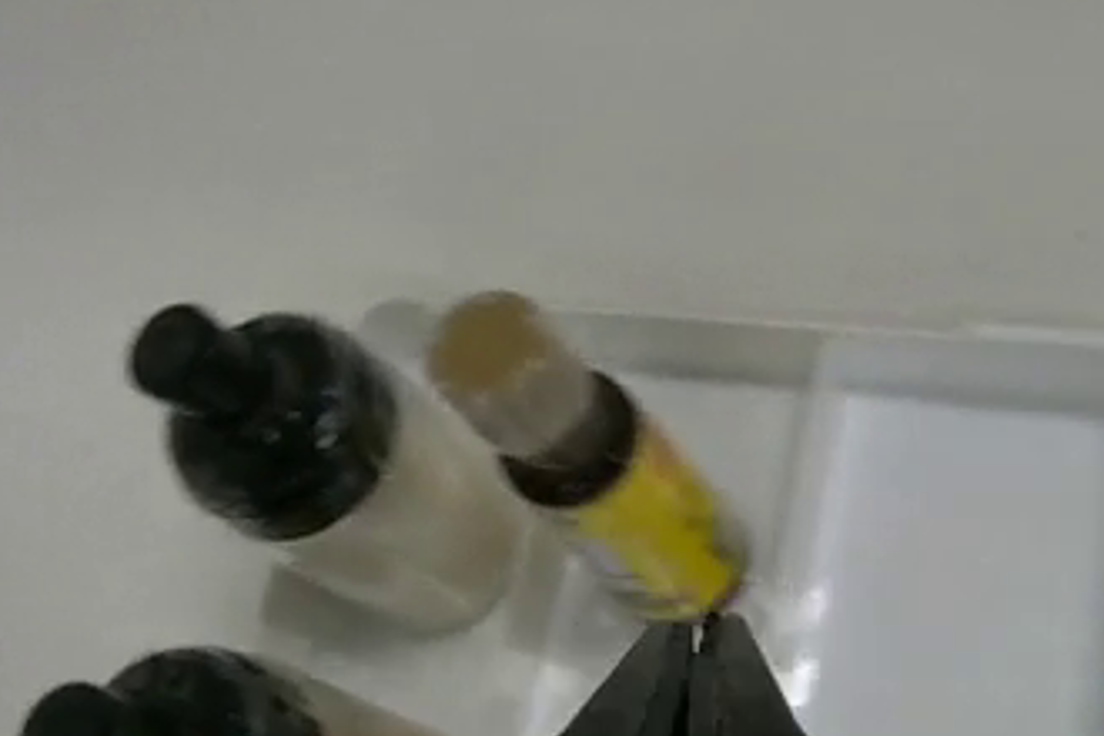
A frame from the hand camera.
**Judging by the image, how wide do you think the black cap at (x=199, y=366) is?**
roughly 2.2 centimeters

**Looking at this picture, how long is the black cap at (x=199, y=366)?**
3.1 centimeters or so.

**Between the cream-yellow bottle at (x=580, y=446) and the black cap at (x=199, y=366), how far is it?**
I get 9.2 centimeters.

